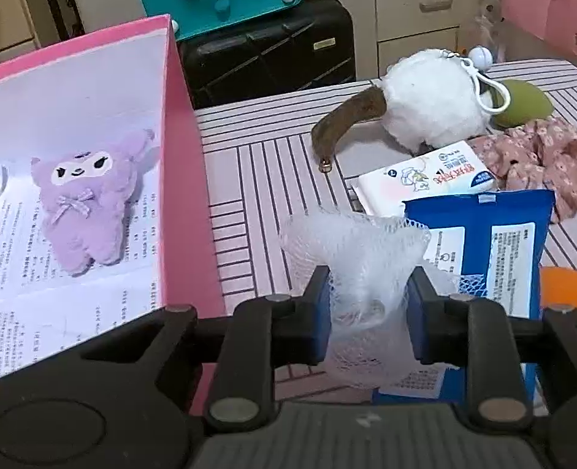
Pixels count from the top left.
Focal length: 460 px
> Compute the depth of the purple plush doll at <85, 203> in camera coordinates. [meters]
0.285
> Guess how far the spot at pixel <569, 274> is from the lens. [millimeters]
204
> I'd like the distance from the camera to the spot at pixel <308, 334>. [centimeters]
10.5
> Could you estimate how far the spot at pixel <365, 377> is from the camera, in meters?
0.151
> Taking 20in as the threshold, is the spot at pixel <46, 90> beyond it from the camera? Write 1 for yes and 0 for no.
0
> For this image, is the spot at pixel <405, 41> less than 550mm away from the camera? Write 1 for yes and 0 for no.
0
